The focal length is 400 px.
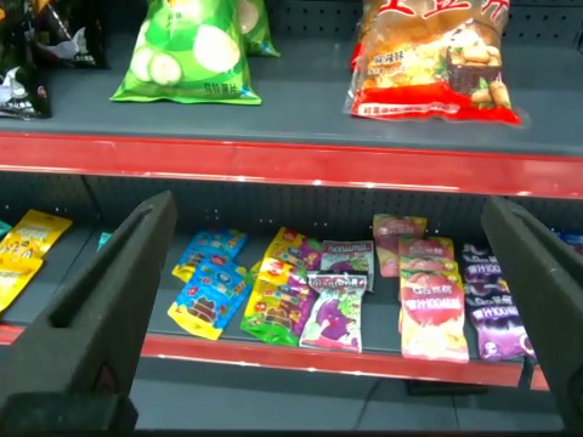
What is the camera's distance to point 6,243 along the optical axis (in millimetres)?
849

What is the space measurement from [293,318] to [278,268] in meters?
0.11

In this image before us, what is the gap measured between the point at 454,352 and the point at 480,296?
0.434 ft

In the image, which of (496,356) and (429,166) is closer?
(429,166)

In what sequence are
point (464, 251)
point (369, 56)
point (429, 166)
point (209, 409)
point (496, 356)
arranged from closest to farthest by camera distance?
point (429, 166), point (369, 56), point (496, 356), point (464, 251), point (209, 409)

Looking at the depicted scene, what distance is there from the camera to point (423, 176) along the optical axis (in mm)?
388

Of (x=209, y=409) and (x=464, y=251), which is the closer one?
(x=464, y=251)

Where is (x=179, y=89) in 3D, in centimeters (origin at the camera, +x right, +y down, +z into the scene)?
(-12.4, -14.3, 44.5)

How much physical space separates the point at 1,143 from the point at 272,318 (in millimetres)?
453

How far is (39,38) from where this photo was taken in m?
0.50

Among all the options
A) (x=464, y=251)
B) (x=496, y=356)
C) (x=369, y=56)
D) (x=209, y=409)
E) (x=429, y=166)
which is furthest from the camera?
(x=209, y=409)

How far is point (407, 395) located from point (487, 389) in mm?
202

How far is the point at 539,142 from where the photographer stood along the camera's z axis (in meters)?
0.38

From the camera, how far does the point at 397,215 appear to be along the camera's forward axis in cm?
83.4

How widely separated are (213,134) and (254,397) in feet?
2.54

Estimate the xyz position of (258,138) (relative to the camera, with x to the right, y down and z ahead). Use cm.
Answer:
(-3.3, -7.9, 39.7)

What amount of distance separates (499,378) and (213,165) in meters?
0.59

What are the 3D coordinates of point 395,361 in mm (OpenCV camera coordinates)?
(174, 239, 653)

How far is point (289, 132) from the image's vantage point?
1.304ft

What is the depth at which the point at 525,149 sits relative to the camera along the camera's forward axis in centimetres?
37.7

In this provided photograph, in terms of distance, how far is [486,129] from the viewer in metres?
0.40

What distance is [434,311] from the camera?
0.69 meters
